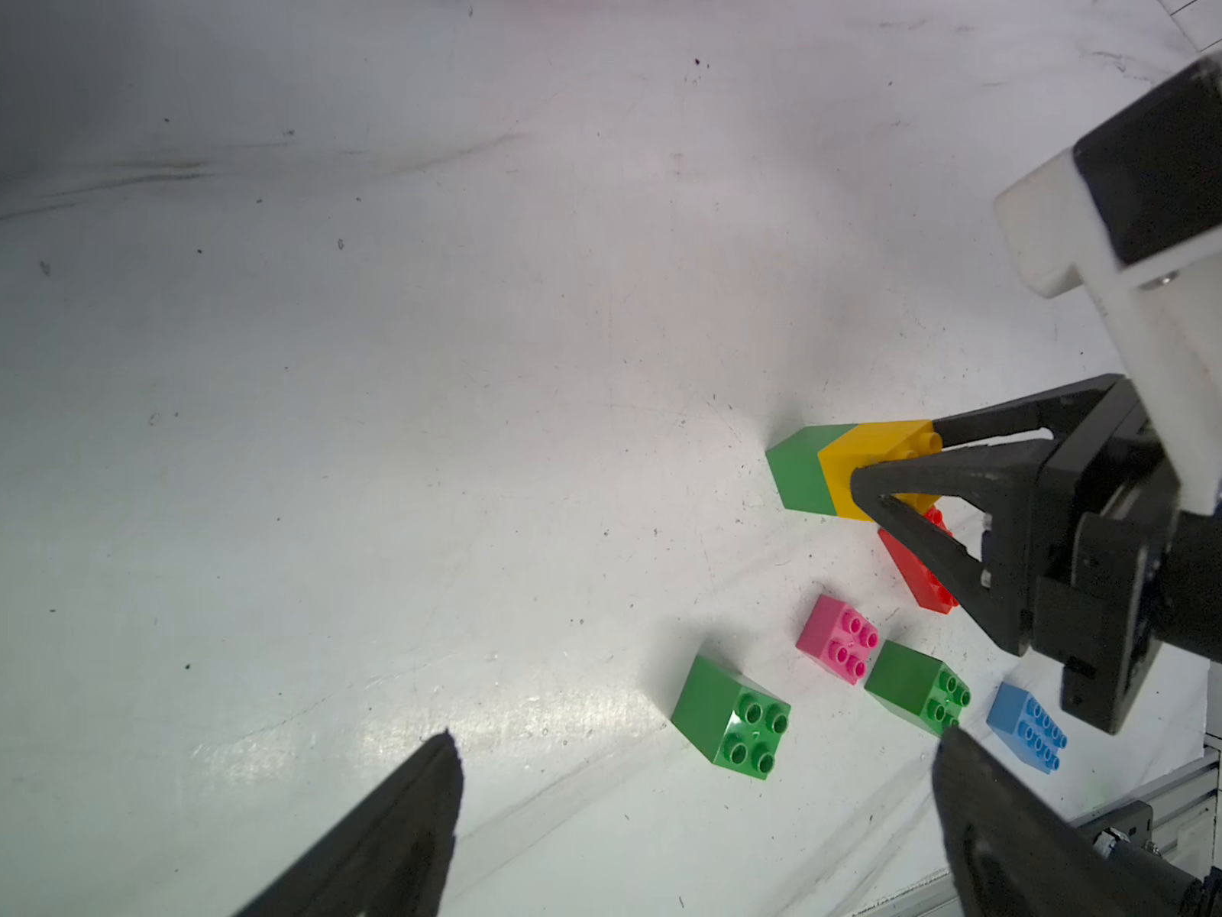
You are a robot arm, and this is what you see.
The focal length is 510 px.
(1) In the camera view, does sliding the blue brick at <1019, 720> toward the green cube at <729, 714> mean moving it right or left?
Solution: left
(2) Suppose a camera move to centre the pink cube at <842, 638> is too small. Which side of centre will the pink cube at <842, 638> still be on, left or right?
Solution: right
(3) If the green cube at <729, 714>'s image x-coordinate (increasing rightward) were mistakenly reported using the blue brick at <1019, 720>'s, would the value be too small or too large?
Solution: too large
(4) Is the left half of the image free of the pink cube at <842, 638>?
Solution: yes
